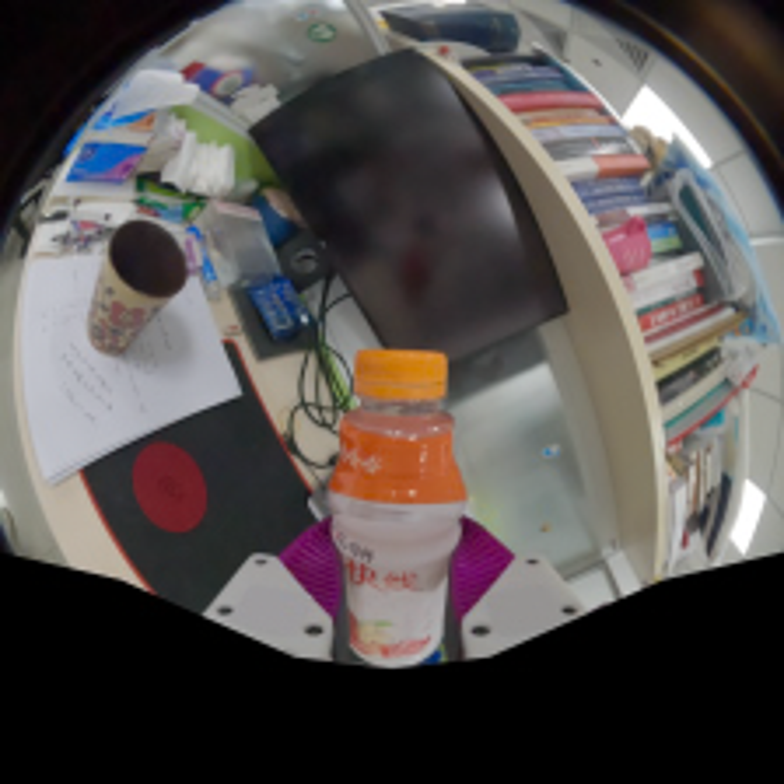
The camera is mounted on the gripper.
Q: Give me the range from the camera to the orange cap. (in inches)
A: 4.1 inches
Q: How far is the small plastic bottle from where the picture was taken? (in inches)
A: 3.8 inches
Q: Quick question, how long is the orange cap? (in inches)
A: 1.3 inches
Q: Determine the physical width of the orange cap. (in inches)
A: 0.7 inches
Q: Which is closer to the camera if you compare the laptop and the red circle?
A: the red circle
